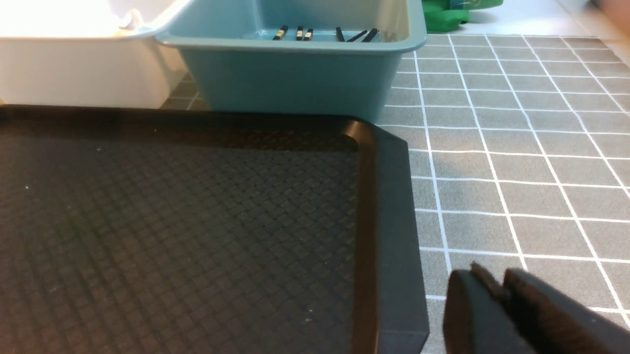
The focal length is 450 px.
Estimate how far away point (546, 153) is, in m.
0.408
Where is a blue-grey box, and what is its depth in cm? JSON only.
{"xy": [295, 78], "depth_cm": 39.0}
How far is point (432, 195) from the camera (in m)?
0.363
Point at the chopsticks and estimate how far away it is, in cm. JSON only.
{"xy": [300, 33], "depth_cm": 61.5}
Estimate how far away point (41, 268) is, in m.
0.299
